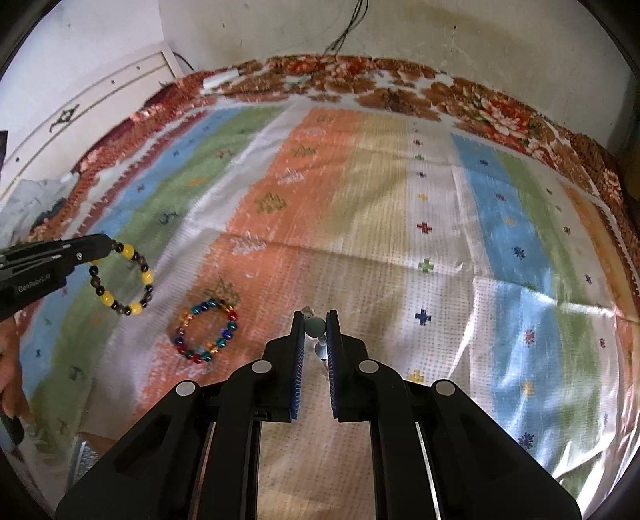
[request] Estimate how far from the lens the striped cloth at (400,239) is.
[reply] About 258 millimeters.
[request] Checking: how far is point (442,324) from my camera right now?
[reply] About 200 millimeters.
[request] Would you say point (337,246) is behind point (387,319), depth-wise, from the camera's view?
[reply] Yes.
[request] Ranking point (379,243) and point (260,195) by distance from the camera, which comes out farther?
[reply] Point (260,195).
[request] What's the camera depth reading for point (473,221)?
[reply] About 274 millimeters.
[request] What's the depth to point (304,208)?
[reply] About 292 millimeters.
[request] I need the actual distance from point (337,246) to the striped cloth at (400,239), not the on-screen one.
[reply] About 71 millimeters.
